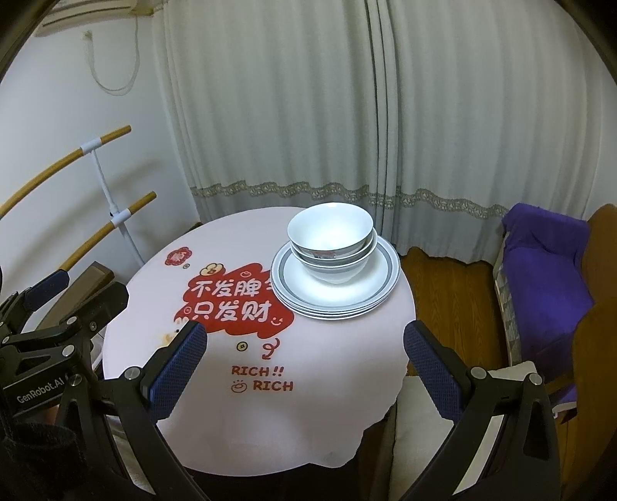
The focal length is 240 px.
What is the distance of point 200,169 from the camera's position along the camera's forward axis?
1502 mm

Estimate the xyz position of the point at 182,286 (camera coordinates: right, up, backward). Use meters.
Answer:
(-0.231, -0.063, -0.411)

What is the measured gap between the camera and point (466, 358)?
80.9 cm

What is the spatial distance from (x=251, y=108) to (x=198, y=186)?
71.1 centimetres

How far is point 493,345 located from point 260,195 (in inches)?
63.12

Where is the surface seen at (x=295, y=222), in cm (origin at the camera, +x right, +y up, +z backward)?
(-1.1, 4.3, -32.6)

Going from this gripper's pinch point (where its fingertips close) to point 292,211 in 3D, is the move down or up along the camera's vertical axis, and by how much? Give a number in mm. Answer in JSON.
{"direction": "up", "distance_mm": 142}

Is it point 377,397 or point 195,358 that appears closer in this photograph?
point 195,358

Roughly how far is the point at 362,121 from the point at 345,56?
34.6 cm

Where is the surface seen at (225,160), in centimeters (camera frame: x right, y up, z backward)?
(-51.2, 61.7, -142.0)

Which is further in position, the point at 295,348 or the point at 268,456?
the point at 295,348

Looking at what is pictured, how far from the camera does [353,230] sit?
1.055 ft

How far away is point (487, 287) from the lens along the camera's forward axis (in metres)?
1.082

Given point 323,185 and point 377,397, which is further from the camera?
point 323,185

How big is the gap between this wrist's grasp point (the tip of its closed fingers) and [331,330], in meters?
0.196

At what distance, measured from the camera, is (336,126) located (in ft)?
3.434

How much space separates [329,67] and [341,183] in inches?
24.86

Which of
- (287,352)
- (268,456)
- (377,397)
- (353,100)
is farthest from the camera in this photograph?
(353,100)

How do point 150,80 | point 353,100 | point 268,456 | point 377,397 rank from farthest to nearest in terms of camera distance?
point 150,80 → point 353,100 → point 377,397 → point 268,456

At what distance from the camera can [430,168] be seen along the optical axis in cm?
100.6

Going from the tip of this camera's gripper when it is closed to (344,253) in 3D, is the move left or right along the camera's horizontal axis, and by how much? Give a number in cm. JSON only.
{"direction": "right", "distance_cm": 4.8}

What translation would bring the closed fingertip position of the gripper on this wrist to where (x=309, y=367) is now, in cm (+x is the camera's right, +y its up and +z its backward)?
(0.6, -10.4, -14.1)

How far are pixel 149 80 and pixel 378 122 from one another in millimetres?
1593

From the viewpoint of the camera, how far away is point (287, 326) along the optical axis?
323 millimetres

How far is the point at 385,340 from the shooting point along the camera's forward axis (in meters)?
0.283

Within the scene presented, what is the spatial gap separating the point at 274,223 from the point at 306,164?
827mm

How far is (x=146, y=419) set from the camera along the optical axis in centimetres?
4.6
